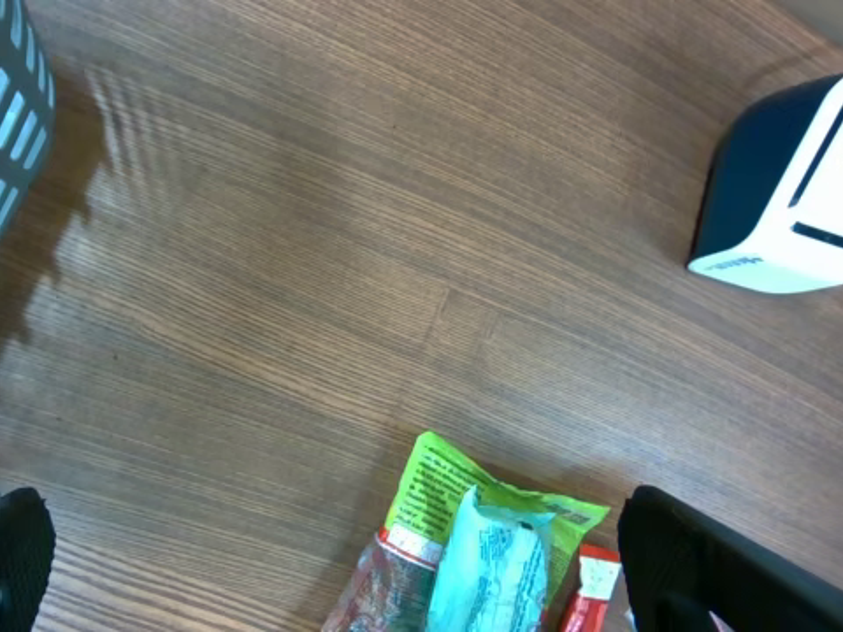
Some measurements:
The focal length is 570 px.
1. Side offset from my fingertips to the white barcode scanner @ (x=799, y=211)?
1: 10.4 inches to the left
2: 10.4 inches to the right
2: 10.4 inches to the right
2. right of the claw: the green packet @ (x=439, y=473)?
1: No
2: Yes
2: Yes
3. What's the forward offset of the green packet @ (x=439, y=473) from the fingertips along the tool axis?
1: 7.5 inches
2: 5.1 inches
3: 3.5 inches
1: 7.5 inches
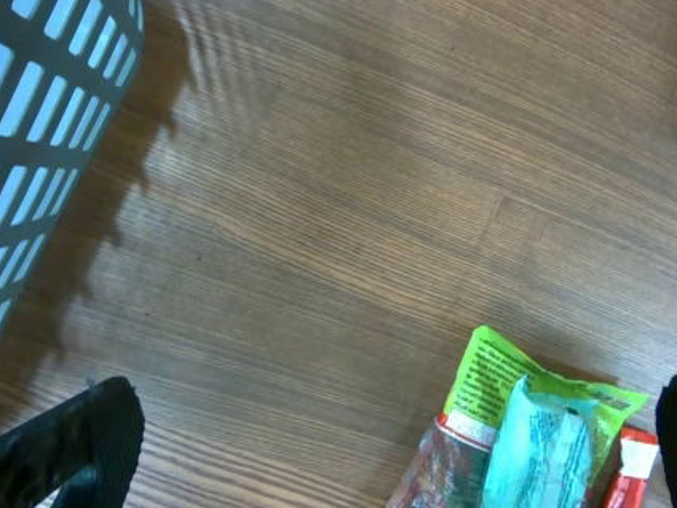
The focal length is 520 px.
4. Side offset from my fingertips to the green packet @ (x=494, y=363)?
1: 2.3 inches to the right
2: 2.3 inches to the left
1: 2.3 inches to the right
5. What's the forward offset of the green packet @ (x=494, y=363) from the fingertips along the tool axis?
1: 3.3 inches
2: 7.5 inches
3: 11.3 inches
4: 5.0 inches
2: 7.5 inches
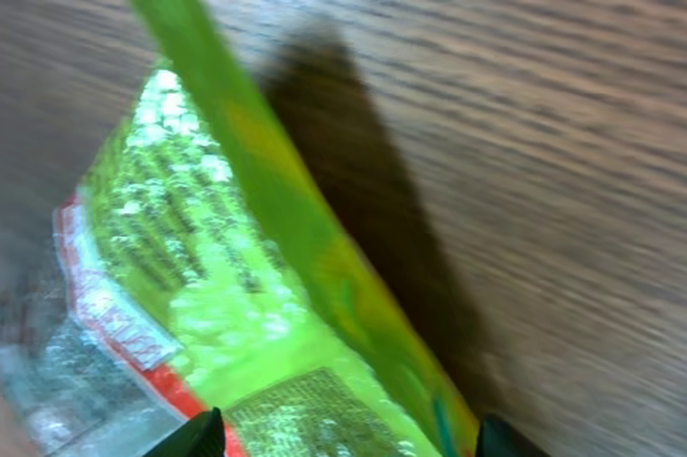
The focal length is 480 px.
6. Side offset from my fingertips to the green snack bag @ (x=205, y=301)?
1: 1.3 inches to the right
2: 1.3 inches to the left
2: 1.3 inches to the left
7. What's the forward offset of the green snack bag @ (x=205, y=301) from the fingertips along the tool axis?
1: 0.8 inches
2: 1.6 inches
1: 0.8 inches
